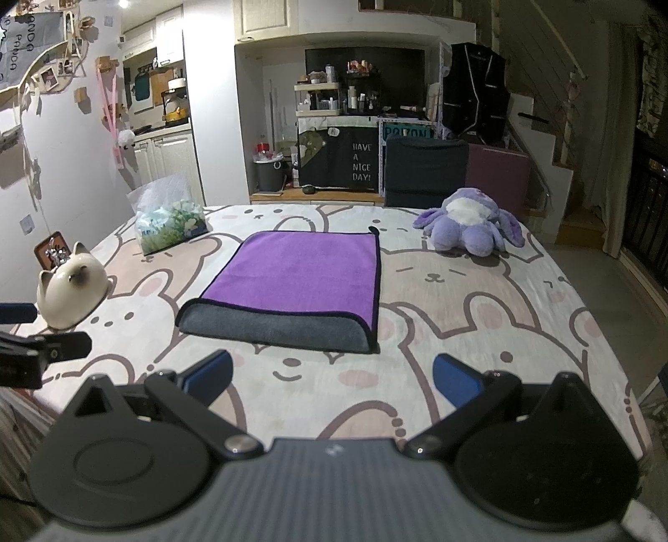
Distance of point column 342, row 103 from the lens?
198 cm
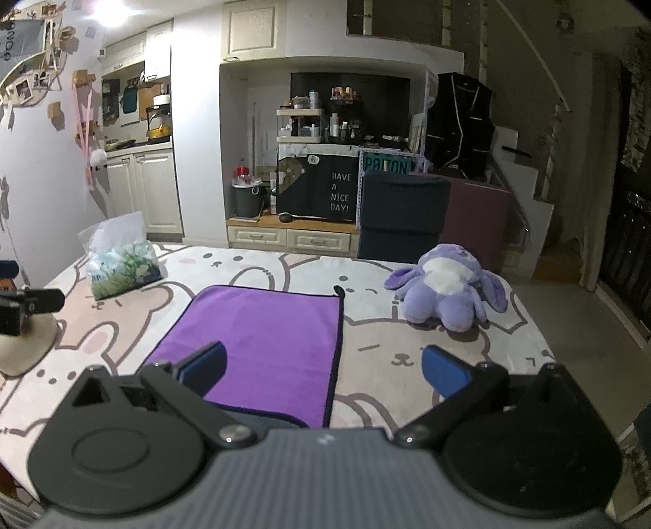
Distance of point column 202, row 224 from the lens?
232 cm
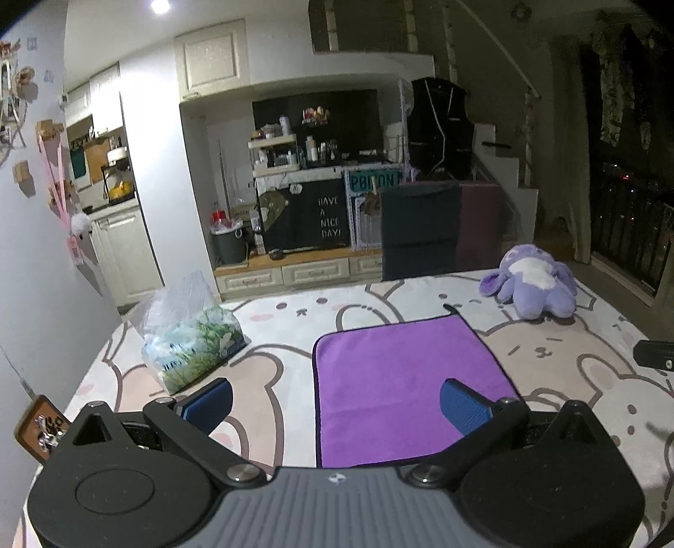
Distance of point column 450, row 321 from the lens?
55 cm
